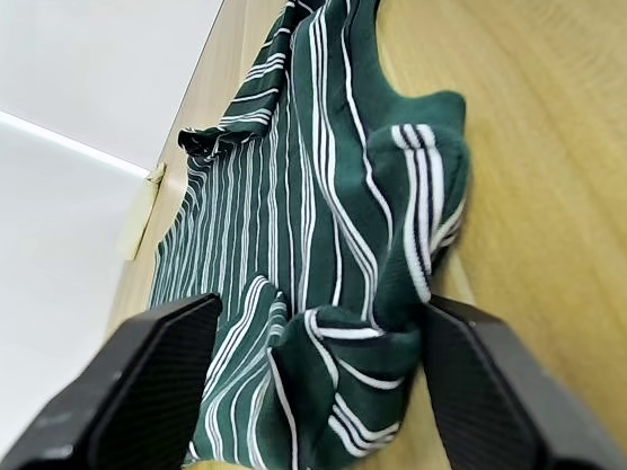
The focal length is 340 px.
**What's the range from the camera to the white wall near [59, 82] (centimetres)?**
Its depth is about 78cm.

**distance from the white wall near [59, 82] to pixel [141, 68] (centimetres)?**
About 19cm apart.

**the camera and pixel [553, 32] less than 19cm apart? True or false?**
true

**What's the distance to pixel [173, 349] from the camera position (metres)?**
Depth: 0.07m.

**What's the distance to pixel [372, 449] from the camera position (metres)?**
It's roughly 0.09m from the lens.

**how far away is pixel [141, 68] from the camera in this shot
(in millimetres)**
About 782mm from the camera.

